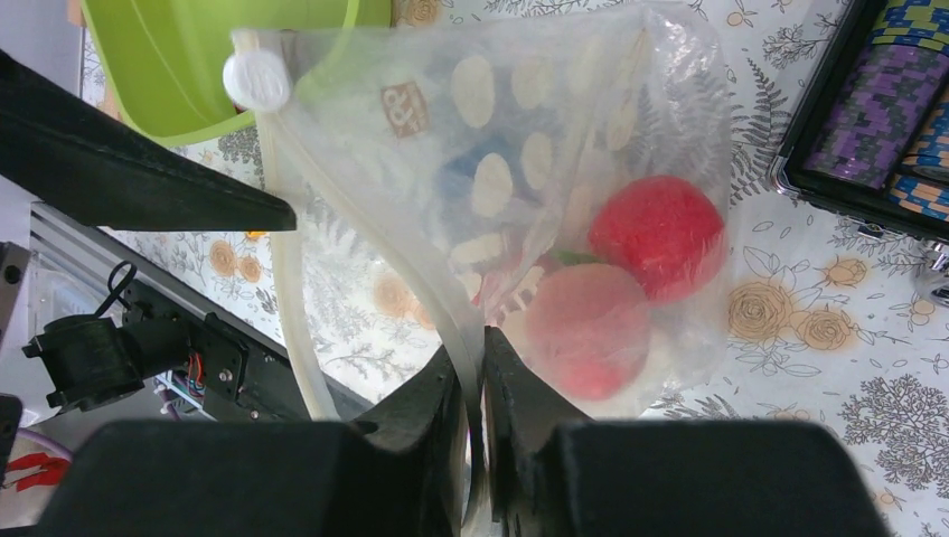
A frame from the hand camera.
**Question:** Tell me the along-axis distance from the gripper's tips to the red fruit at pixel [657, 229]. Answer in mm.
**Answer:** 119

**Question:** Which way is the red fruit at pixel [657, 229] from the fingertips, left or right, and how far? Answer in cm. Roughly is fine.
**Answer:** 10 to the right

